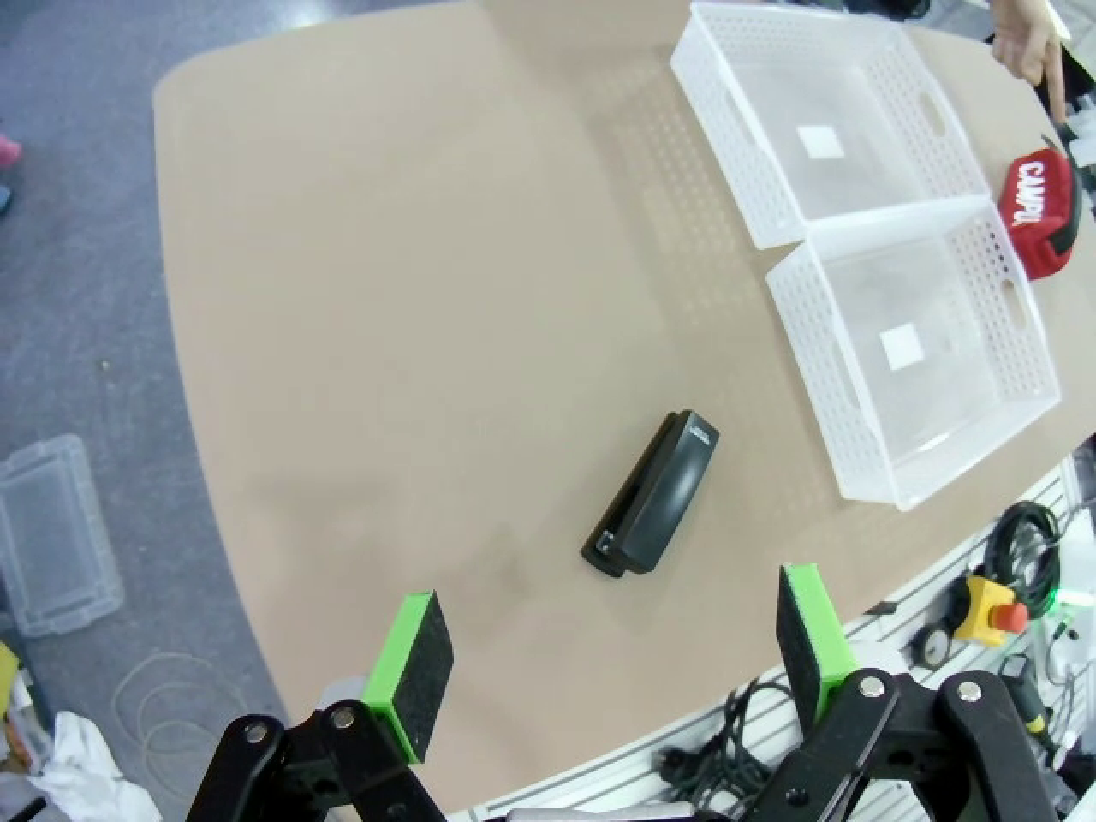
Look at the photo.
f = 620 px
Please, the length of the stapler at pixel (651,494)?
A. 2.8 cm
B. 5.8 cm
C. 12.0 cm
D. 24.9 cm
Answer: C. 12.0 cm
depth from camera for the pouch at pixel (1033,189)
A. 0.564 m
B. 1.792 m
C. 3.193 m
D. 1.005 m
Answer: A. 0.564 m
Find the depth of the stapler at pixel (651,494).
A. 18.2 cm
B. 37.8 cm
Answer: B. 37.8 cm
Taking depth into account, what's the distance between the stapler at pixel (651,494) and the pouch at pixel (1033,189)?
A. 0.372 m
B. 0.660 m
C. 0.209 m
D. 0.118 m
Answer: B. 0.660 m
